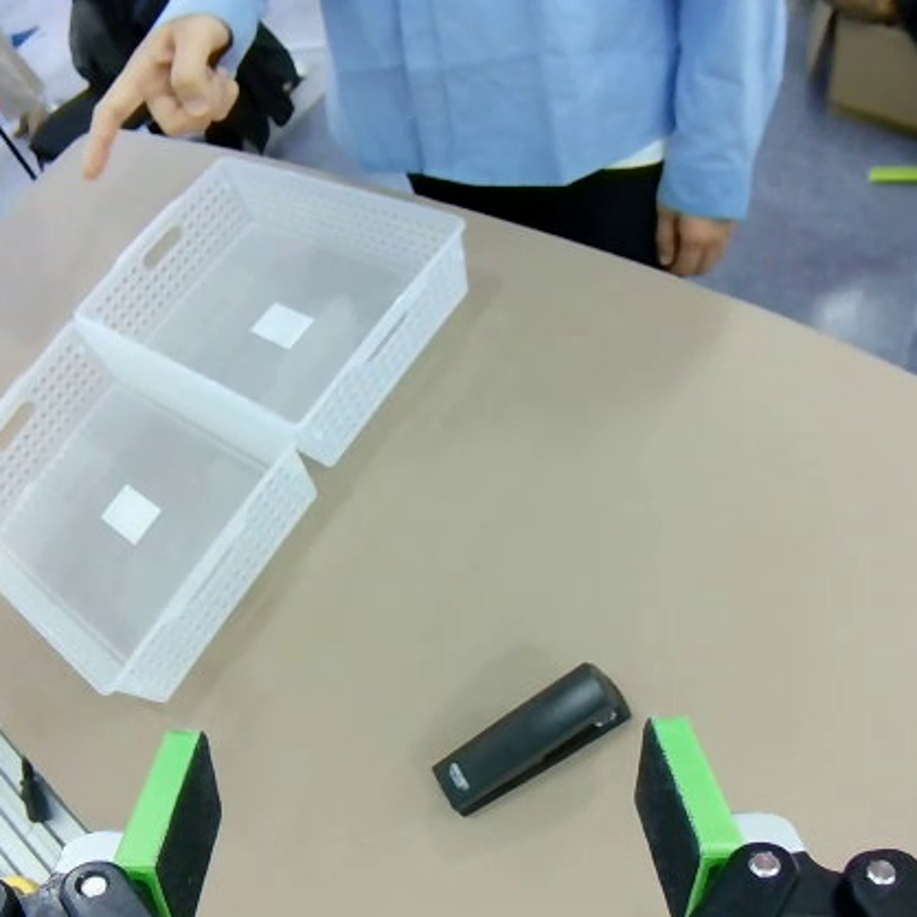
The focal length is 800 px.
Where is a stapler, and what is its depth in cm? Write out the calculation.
Position in the image: (531, 738)
Endpoints: (443, 791), (616, 685)
Size in pixels = √((616 - 443)² + (791 - 685)²) = 203 px
Physical size ≈ 11.5 cm
Distance from the camera = focal length · physical size / size in pixels = 800 · 11.5 / 203 = 45.3 cm
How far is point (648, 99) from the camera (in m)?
0.588
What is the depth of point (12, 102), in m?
2.680
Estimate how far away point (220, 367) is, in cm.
67.5
